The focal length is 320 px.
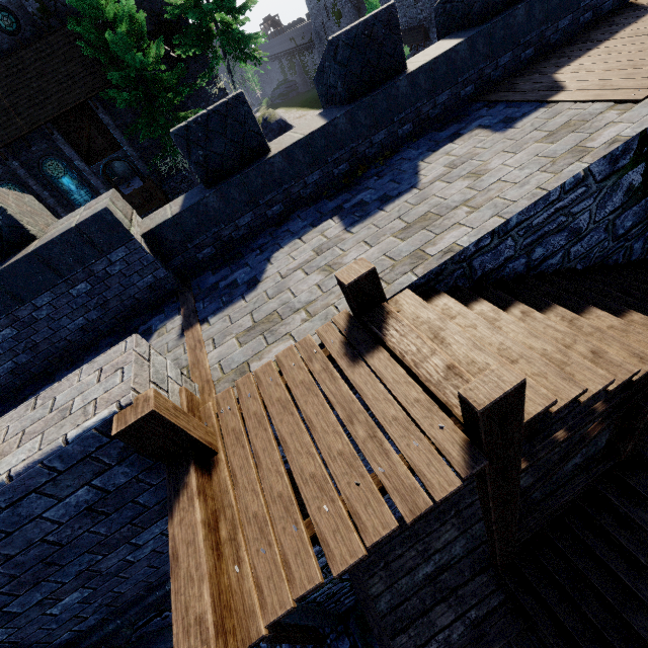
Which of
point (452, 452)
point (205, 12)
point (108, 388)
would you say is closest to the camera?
point (452, 452)

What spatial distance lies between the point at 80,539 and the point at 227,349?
89.1 inches

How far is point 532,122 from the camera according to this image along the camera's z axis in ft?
16.6

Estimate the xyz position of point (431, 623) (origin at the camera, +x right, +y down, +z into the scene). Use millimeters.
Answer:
(2031, 5634, 6102)

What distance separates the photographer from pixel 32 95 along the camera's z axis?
18656mm

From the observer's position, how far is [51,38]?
731 inches

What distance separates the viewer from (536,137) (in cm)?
474

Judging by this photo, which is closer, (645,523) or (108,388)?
(108,388)

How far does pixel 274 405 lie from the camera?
302 cm

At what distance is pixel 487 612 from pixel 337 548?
6.18 meters

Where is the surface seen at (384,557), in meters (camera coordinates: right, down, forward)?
(1.31, 5.08, 7.06)

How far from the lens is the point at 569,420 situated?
7.45 meters

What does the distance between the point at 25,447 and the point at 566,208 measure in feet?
20.1

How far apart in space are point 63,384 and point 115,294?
2.83 meters

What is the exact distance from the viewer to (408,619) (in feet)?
20.5

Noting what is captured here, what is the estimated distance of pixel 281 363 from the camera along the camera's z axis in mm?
3357

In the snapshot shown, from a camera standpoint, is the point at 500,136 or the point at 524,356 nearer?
the point at 524,356

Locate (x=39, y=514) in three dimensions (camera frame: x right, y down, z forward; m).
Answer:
(-2.34, 1.57, 2.67)

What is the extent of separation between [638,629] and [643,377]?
14.3 ft

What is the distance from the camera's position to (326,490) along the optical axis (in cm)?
232

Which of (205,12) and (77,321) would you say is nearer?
(77,321)

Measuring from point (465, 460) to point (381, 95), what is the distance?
620 centimetres

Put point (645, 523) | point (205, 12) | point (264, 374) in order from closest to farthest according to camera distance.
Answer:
point (264, 374) → point (645, 523) → point (205, 12)
